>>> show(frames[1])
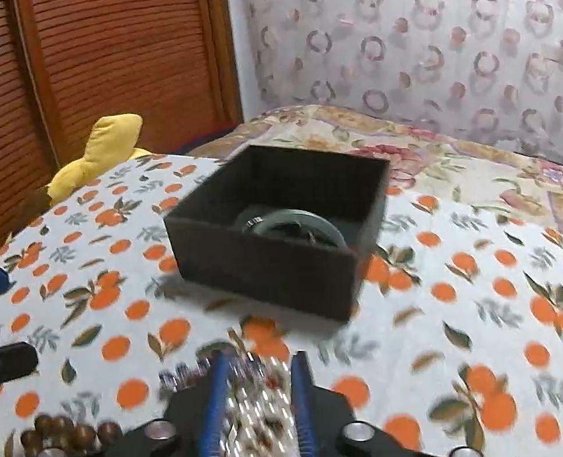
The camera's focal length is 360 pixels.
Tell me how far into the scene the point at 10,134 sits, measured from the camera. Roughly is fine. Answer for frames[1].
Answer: 67 cm
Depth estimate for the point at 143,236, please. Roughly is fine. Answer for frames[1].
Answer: 31 cm
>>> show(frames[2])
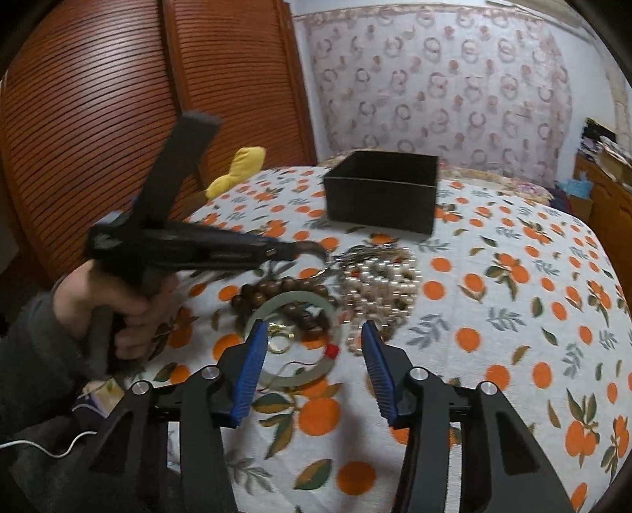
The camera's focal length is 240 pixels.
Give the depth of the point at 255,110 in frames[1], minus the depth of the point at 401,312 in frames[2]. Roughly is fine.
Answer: 222 cm
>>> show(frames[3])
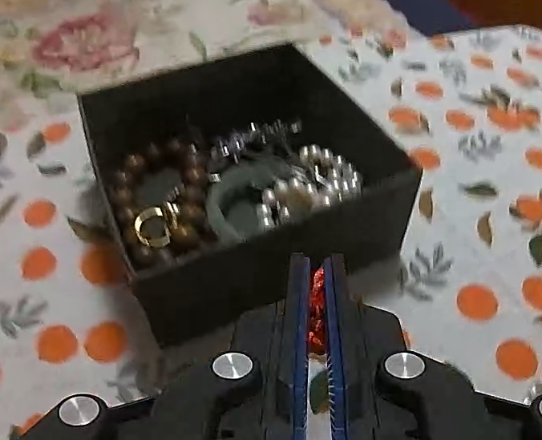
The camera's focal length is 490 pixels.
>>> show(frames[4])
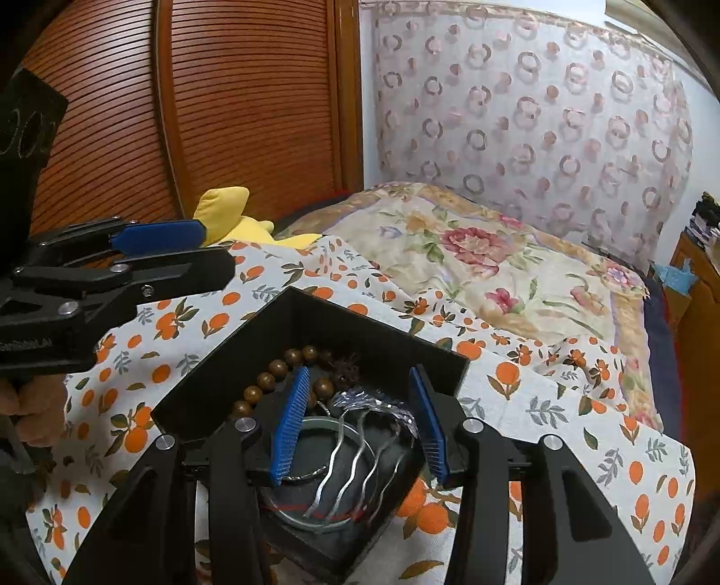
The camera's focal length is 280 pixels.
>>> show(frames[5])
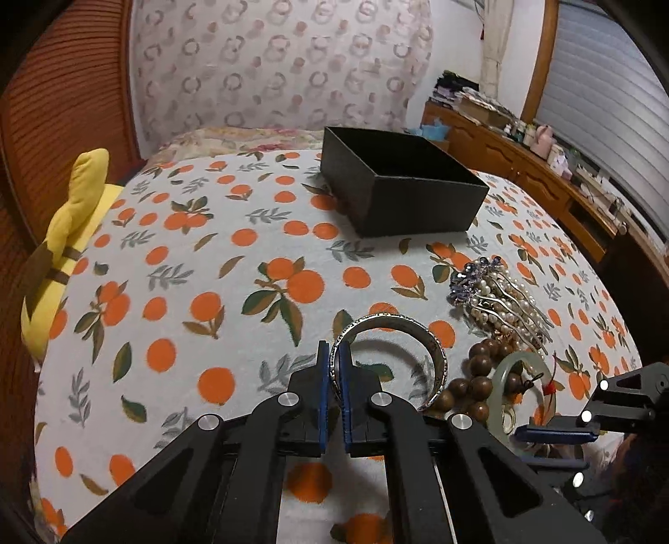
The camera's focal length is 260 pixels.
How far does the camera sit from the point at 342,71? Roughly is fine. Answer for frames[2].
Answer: 172 cm
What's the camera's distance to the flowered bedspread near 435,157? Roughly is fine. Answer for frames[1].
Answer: 111 cm
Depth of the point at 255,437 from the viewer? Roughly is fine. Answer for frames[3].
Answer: 7 cm
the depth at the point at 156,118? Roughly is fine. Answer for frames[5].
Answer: 131 cm
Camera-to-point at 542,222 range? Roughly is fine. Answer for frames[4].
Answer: 152 cm
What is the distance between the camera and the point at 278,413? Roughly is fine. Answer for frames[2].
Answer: 13 cm
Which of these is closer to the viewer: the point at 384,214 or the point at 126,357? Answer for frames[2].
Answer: the point at 126,357
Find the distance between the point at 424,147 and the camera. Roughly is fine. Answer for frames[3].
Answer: 30 cm
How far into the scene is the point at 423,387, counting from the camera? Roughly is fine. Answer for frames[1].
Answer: 17 cm
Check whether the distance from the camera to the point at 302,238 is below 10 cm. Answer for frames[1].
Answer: no
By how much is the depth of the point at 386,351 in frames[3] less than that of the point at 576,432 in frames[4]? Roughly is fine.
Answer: 5 cm
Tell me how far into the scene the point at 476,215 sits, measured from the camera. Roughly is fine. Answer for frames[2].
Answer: 26 cm
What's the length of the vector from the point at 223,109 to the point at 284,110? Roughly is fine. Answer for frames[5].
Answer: 48 cm
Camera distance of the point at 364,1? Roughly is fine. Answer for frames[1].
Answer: 168 cm
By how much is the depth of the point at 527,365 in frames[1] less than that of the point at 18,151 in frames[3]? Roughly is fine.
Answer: 13 cm
